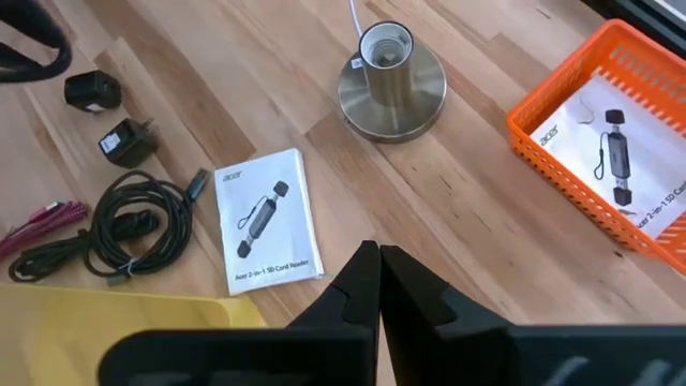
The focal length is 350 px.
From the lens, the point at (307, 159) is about 0.334 m away.
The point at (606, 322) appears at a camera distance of 0.269 m.
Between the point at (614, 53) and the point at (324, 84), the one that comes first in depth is the point at (614, 53).
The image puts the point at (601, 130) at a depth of 0.276 m.
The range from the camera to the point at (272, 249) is 0.309 m.
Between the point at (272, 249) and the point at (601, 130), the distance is 0.289 m.
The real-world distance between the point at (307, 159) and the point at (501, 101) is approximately 0.185 m.
